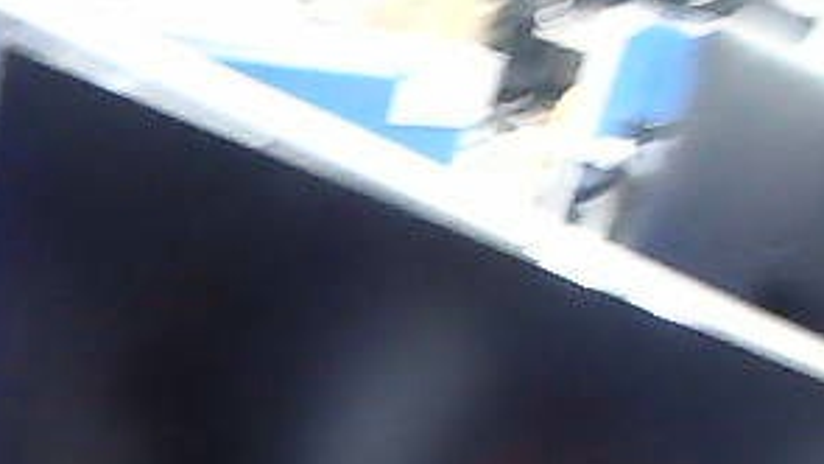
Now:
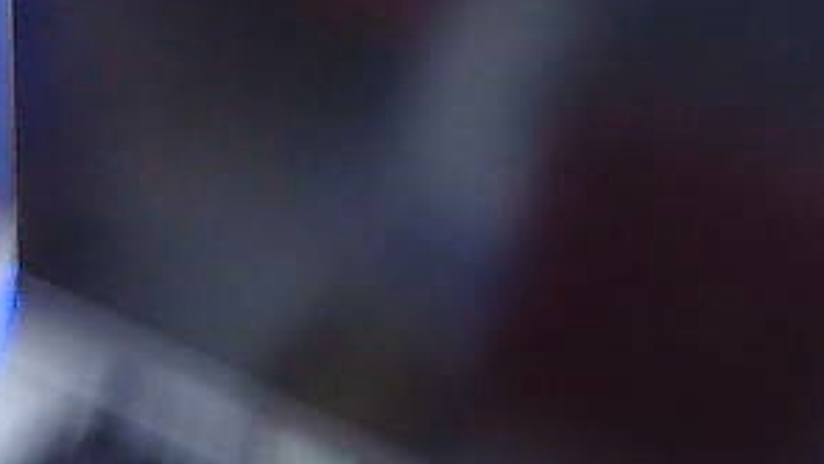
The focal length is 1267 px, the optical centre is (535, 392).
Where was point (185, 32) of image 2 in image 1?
[105, 426]
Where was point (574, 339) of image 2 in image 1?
out of view
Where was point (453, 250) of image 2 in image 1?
out of view
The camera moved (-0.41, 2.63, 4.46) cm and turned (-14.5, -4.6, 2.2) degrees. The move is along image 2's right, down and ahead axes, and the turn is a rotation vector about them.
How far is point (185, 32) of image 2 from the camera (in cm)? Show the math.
In image 1: (105, 426)
Lens distortion: small
Without the rotation = (105, 426) rotated by (14.5, 4.6, -2.2) degrees = (203, 118)
Shift in y = 118 - 32 = 86 px
Pixels from centre = 118 - 392 = -274 px
Depth = (focal length · move down - pixels from centre · move ahead) / shift = (1267 · 2.63 - (-274) · 4.46) / 86 = (3332.21 - (-1222.04)) / 86 = 4554.25 / 86 = 53.0 cm
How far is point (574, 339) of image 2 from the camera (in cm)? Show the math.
In image 1: out of view, so can't triangulate
Estimated depth ≈ 53.2 cm
